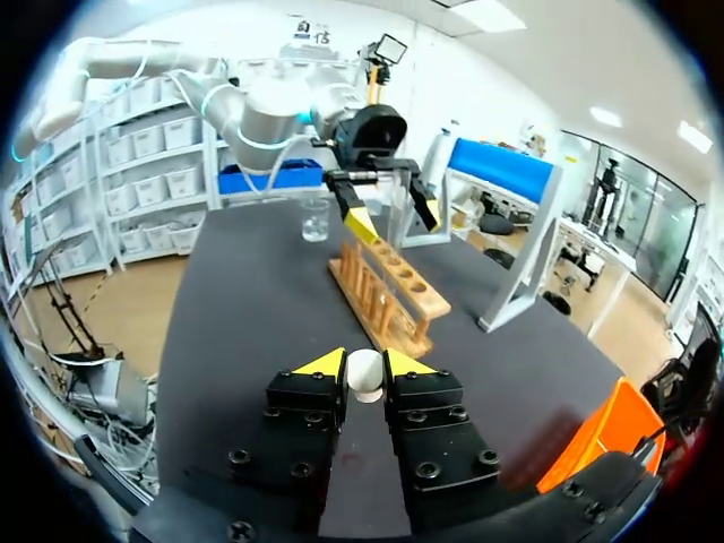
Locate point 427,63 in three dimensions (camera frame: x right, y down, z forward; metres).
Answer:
(0.726, -2.423, 2.061)

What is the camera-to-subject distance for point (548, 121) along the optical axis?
3.24 metres

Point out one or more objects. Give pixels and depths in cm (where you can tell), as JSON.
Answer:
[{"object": "beaker", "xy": [316, 221]}, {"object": "white stopper", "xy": [365, 378], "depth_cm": 9.5}]

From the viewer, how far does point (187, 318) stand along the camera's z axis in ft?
0.95

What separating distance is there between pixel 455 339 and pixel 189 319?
0.41 meters

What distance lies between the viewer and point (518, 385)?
24.6 centimetres

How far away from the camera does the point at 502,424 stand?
199mm

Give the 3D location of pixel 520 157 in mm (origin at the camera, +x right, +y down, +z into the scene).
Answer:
(241, -167, 290)

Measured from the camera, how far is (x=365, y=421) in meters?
0.21

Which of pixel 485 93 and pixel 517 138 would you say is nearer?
pixel 485 93

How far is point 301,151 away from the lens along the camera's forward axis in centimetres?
215.7

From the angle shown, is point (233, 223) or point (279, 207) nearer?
point (233, 223)

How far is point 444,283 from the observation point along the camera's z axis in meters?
0.44

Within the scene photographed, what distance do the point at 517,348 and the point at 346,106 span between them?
0.45m

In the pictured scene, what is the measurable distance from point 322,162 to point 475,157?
2.22 meters

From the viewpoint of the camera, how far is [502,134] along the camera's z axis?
9.870 feet

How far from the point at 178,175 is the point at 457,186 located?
130.77 inches

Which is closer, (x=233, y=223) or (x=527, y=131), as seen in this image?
(x=233, y=223)
